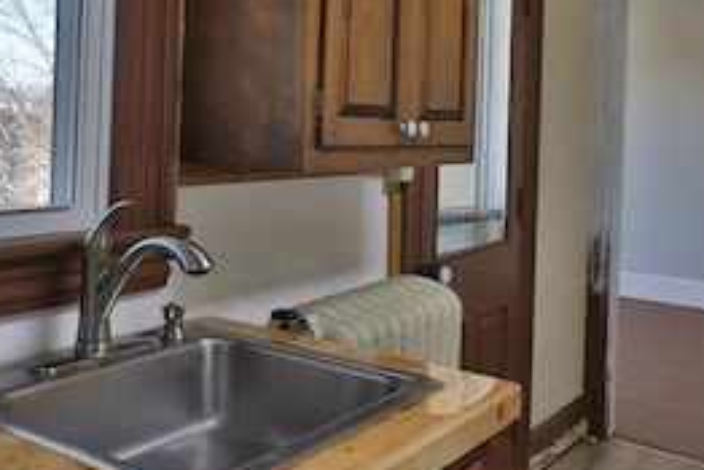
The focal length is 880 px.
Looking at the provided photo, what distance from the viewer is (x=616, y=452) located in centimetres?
387

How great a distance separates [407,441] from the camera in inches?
44.4

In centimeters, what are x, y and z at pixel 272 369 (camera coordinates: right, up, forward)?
(-14, -22, 150)

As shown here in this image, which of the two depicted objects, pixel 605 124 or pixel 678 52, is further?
pixel 678 52

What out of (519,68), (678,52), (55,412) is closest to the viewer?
(55,412)

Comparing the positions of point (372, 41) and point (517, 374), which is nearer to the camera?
point (372, 41)

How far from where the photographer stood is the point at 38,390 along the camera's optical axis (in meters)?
1.22

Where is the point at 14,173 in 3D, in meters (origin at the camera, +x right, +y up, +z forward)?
(-0.56, 0.10, 1.39)

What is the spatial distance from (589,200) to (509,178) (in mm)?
847

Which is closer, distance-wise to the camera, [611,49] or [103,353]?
[103,353]

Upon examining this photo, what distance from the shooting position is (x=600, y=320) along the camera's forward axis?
13.0 ft

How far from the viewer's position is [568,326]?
3.81 metres

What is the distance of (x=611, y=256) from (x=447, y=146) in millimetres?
2171

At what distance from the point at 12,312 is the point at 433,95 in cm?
98

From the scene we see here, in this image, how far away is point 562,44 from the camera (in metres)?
3.53

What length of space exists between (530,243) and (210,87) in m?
1.97

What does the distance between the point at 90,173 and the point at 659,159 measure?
19.7 feet

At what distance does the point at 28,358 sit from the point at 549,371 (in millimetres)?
2612

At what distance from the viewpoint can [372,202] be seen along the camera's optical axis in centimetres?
234

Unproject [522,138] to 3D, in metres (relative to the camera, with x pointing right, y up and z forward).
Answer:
(0.57, 0.34, 3.20)

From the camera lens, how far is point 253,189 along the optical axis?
73.6 inches

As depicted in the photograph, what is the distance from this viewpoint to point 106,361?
1351mm

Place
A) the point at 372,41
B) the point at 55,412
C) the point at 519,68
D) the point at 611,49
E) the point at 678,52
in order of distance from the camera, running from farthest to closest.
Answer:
1. the point at 678,52
2. the point at 611,49
3. the point at 519,68
4. the point at 372,41
5. the point at 55,412
